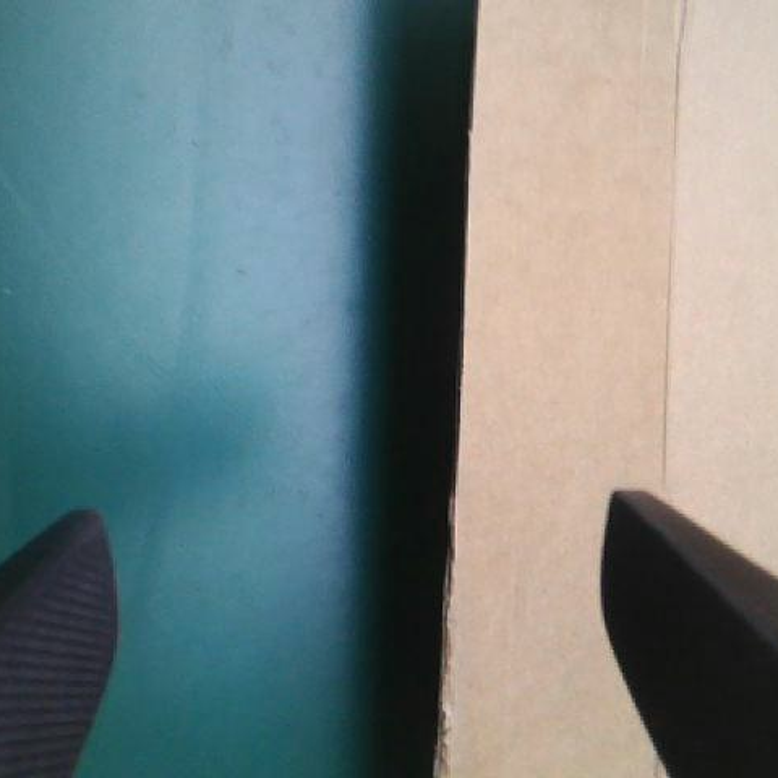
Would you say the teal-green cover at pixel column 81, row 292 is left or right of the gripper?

left

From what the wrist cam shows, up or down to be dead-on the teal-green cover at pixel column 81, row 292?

up

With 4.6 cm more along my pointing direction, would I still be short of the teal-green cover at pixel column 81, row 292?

yes

